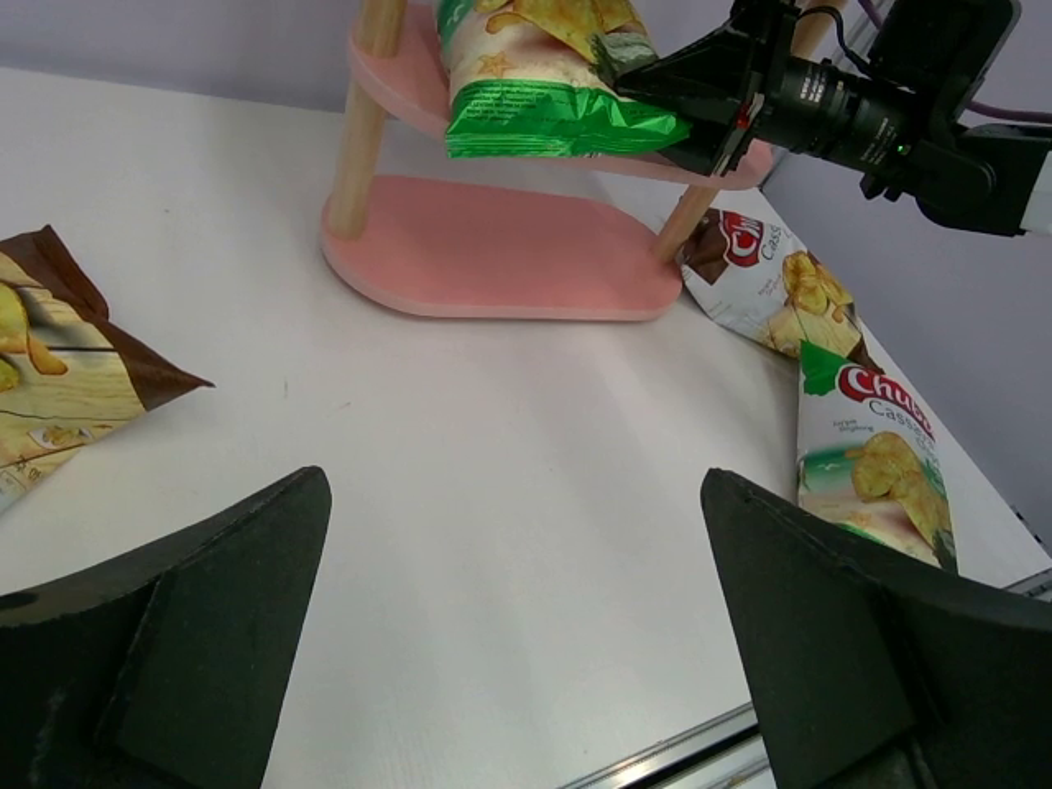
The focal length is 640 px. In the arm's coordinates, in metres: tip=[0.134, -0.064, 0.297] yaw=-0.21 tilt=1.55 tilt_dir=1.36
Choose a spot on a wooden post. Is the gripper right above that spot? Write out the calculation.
Wooden post: pixel (378, 32)
Spot straight below the gripper: (344, 738)
Offset right in the image ~ -0.081 m (as if seen from straight overhead; perspective puts the point's pixel right of the landing spot)
Offset up in the image ~ 0.388 m
Image right, in the arm's axes = (cos(yaw), sin(yaw)) = (cos(-0.21), sin(-0.21)) = (0.978, -0.208)
Image up, in the arm's axes = (-sin(yaw), cos(yaw)) = (0.208, 0.978)
Move = offset right * image right + offset up * image up = -0.081 * (0.978, -0.208) + 0.388 * (0.208, 0.978) = (0.001, 0.396) m
New position = tip + move = (0.134, -0.064) + (0.001, 0.396) = (0.135, 0.332) m
Length of the move = sqrt(0.001**2 + 0.396**2) = 0.396 m
Lined up (within 0.02 m)? 0.396 >= 0.02, so no
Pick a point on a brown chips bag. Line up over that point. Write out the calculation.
Brown chips bag: pixel (78, 378)
Spot straight below the gripper: (344, 738)
Offset right in the image ~ -0.183 m
Offset up in the image ~ 0.146 m
Image right, in the arm's axes = (cos(yaw), sin(yaw)) = (cos(-0.21), sin(-0.21)) = (0.978, -0.208)
Image up, in the arm's axes = (-sin(yaw), cos(yaw)) = (0.208, 0.978)
Move = offset right * image right + offset up * image up = -0.183 * (0.978, -0.208) + 0.146 * (0.208, 0.978) = (-0.149, 0.181) m
New position = tip + move = (0.134, -0.064) + (-0.149, 0.181) = (-0.015, 0.117) m
Length of the move = sqrt((-0.149)**2 + 0.181**2) = 0.234 m
Lined up before the move (within 0.02 m)? 0.234 >= 0.02, so no
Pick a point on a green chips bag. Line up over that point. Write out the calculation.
Green chips bag: pixel (528, 94)
Spot straight below the gripper: (344, 738)
Offset right in the image ~ 0.017 m
Offset up in the image ~ 0.309 m
Image right, in the arm's axes = (cos(yaw), sin(yaw)) = (cos(-0.21), sin(-0.21)) = (0.978, -0.208)
Image up, in the arm's axes = (-sin(yaw), cos(yaw)) = (0.208, 0.978)
Move = offset right * image right + offset up * image up = 0.017 * (0.978, -0.208) + 0.309 * (0.208, 0.978) = (0.081, 0.299) m
New position = tip + move = (0.134, -0.064) + (0.081, 0.299) = (0.215, 0.235) m
Length of the move = sqrt(0.081**2 + 0.299**2) = 0.310 m
Lined up before the move (within 0.02 m)? 0.310 >= 0.02, so no
